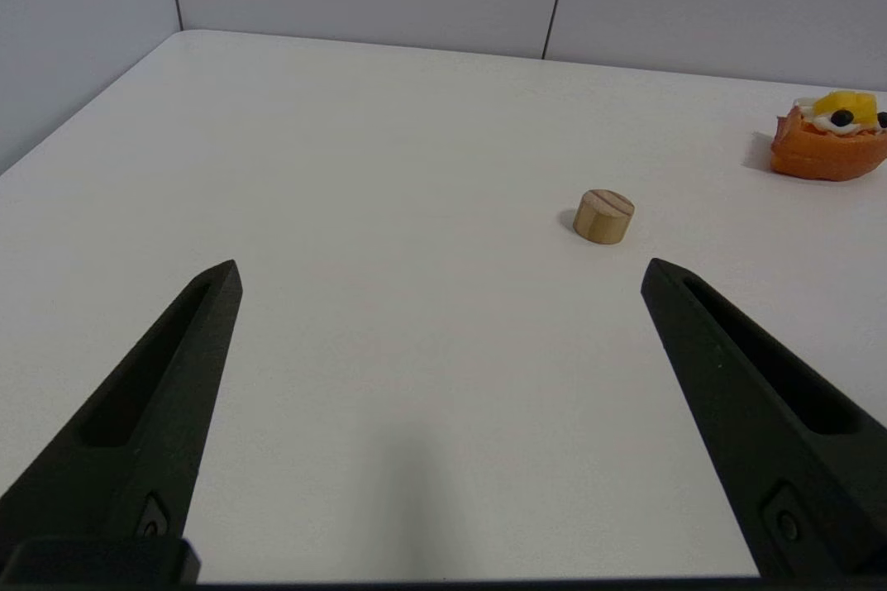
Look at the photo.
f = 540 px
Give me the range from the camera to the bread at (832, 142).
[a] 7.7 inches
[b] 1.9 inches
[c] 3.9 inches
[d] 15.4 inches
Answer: [d] 15.4 inches
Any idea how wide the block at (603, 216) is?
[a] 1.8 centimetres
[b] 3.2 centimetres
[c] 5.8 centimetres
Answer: [b] 3.2 centimetres
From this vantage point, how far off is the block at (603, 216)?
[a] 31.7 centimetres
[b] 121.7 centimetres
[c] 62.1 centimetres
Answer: [a] 31.7 centimetres
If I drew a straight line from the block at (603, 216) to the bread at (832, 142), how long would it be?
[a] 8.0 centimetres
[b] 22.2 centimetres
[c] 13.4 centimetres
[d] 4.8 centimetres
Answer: [b] 22.2 centimetres
